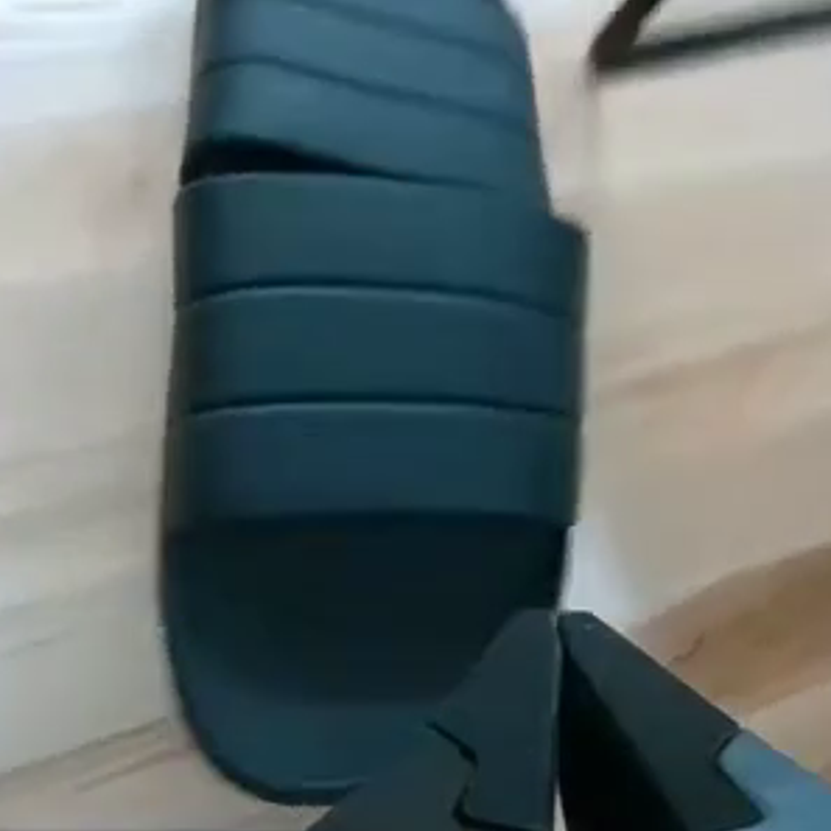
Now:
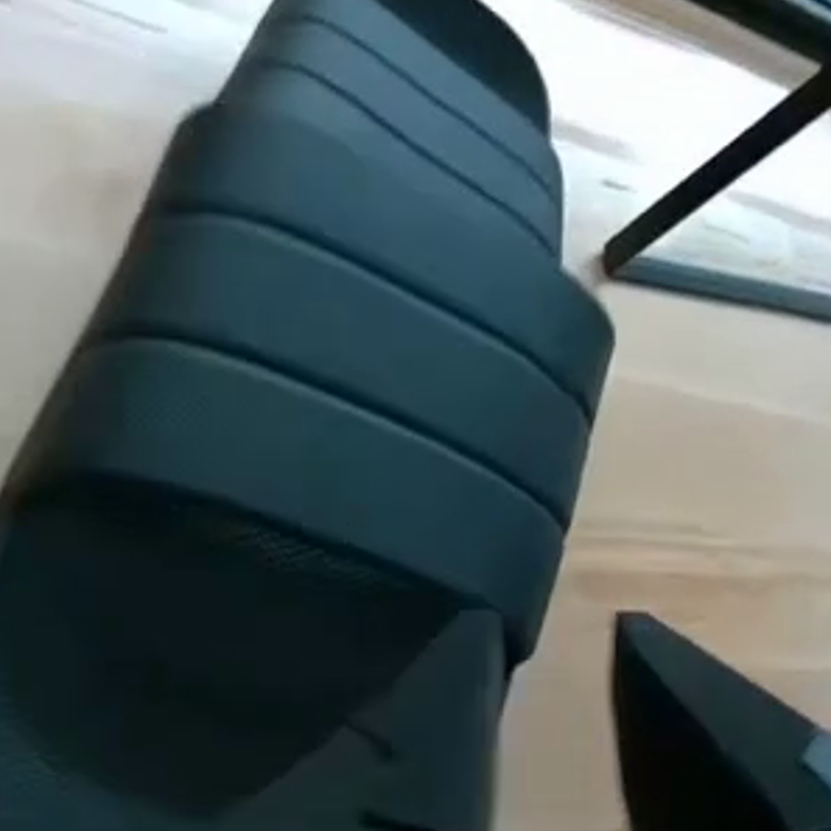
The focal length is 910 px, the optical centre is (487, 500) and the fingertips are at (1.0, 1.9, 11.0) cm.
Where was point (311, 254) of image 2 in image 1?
[312, 294]
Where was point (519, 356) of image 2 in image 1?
[504, 305]
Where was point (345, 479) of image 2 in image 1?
[395, 461]
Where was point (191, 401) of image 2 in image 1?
[264, 448]
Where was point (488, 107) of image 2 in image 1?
[429, 0]
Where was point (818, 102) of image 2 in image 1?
out of view
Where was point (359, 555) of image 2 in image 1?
[424, 512]
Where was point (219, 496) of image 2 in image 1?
[309, 511]
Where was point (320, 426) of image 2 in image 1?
[364, 430]
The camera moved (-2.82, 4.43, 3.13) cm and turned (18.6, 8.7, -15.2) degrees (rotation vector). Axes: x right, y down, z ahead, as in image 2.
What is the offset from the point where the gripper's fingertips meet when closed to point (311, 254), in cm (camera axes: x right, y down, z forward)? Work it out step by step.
Match in image 1: (312, 294)
Lens distortion: small
Without the rotation = (312, 294) rotated by (-18.6, -8.7, 15.2) degrees = (193, 531)
Disparity in y = 531 - 254 = 277 px
Pixels from centre = 531 - 500 = 31 px
Depth = (focal length * move down - pixels from centre * move ahead) / disparity = (910 * 4.43 - 31 * 3.13) / 277 = (4031.3 - 97.03) / 277 = 3934.27 / 277 = 14.2 cm
Right of the camera = (x - centre x) * depth / focal length = (311 - 487) * 14.2 / 910 = -2.7 cm
Down from the camera = (y - centre y) * depth / focal length = (254 - 500) * 14.2 / 910 = -3.8 cm
Offset = (right, down, depth) - fingertips = (-2.7, -3.8, 14.2) - (1.0, 1.9, 11.0) = (-3.7, -5.7, 3.2) cm
If I closed now, would that point be between the fingertips? no
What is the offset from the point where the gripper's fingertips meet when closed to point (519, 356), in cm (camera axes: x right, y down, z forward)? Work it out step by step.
Match in image 1: (504, 305)
Lens distortion: small
Without the rotation = (504, 305) rotated by (-18.6, -8.7, 15.2) degrees = (377, 593)
Disparity in y = 593 - 356 = 237 px
Pixels from centre = 593 - 500 = 93 px
Depth = (focal length * move down - pixels from centre * move ahead) / disparity = (910 * 4.43 - 93 * 3.13) / 237 = (4031.3 - 291.09) / 237 = 3740.21 / 237 = 15.8 cm
Right of the camera = (x - centre x) * depth / focal length = (519 - 487) * 15.8 / 910 = 0.6 cm
Down from the camera = (y - centre y) * depth / focal length = (356 - 500) * 15.8 / 910 = -2.5 cm
Offset = (right, down, depth) - fingertips = (0.6, -2.5, 15.8) - (1.0, 1.9, 11.0) = (-0.4, -4.4, 4.8) cm
If I closed now, would that point be between the fingertips? no
